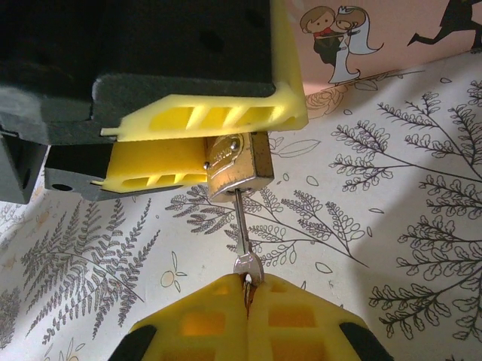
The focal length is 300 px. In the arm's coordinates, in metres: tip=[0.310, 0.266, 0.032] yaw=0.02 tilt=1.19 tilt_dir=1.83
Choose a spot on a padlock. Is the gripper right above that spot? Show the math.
Padlock: pixel (242, 167)
Going straight down, the gripper lands at: (273, 305)
Gap right in the image ≈ 0.015 m (measured in the arm's xy plane; from this camera angle, the point appears left of the landing spot)
Gap up in the image ≈ 0.029 m
Image right, in the arm's axes = (cos(yaw), sin(yaw)) = (cos(0.02), sin(0.02)) = (1.000, 0.020)
Image up, in the arm's axes = (-sin(yaw), cos(yaw)) = (-0.020, 1.000)
Move = gap right * image right + gap up * image up = 0.015 * (1.000, 0.020) + 0.029 * (-0.020, 1.000) = (0.014, 0.029) m
Target = tip + move = (0.310, 0.266) + (0.014, 0.029) = (0.324, 0.295) m
Distance to move = sqrt(0.014^2 + 0.029^2) = 0.032 m
Lined up (within 0.02 m)? 0.032 >= 0.02, so no
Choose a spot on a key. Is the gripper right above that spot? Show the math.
Key: pixel (242, 226)
Going straight down, the gripper lands at: (273, 305)
Gap right in the image ≈ 0.004 m
Gap up in the image ≈ 0.018 m
Image right, in the arm's axes = (cos(yaw), sin(yaw)) = (cos(0.02), sin(0.02)) = (1.000, 0.020)
Image up, in the arm's axes = (-sin(yaw), cos(yaw)) = (-0.020, 1.000)
Move = gap right * image right + gap up * image up = 0.004 * (1.000, 0.020) + 0.018 * (-0.020, 1.000) = (0.004, 0.018) m
Target = tip + move = (0.310, 0.266) + (0.004, 0.018) = (0.314, 0.284) m
Distance to move = sqrt(0.004^2 + 0.018^2) = 0.018 m
Lined up (within 0.02 m)? 0.018 < 0.02, so yes
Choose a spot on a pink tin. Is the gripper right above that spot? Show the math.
Pink tin: pixel (392, 45)
Going straight down, the gripper lands at: (273, 305)
Gap right in the image ≈ 0.073 m
Gap up in the image ≈ 0.087 m
Image right, in the arm's axes = (cos(yaw), sin(yaw)) = (cos(0.02), sin(0.02)) = (1.000, 0.020)
Image up, in the arm's axes = (-sin(yaw), cos(yaw)) = (-0.020, 1.000)
Move = gap right * image right + gap up * image up = 0.073 * (1.000, 0.020) + 0.087 * (-0.020, 1.000) = (0.071, 0.088) m
Target = tip + move = (0.310, 0.266) + (0.071, 0.088) = (0.381, 0.354) m
Distance to move = sqrt(0.071^2 + 0.088^2) = 0.113 m
Lined up (within 0.02 m)? 0.113 >= 0.02, so no
